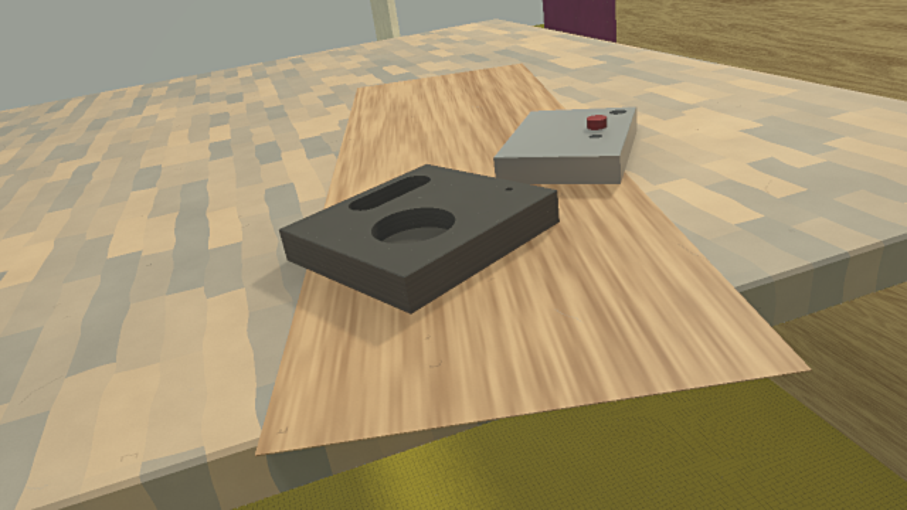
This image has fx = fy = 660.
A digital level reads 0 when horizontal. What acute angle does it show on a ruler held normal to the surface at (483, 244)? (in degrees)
0 deg
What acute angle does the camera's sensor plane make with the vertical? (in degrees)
26 deg
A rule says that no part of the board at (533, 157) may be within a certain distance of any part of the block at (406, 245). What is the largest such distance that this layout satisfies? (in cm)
3.0 centimetres
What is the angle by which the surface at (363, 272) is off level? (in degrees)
90 deg
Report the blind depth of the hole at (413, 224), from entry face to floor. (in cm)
1.2 centimetres
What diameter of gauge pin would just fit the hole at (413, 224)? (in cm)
4.6 centimetres
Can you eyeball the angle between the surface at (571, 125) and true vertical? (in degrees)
90 deg
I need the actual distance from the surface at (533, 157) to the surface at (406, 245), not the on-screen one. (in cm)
14.0 centimetres
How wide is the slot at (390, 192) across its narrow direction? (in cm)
2.2 centimetres
